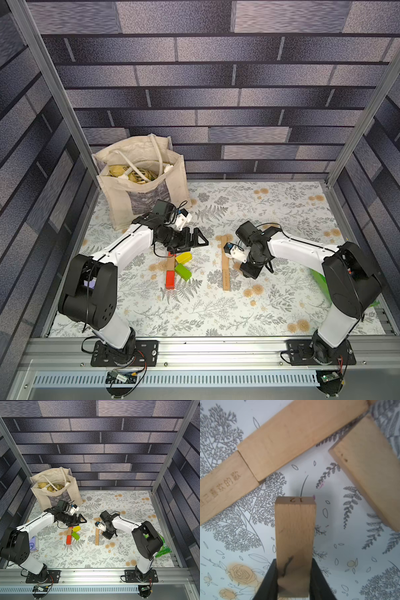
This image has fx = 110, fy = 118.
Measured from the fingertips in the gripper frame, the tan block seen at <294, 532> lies 1 millimetre right, 40 millimetres up and 8 millimetres back.
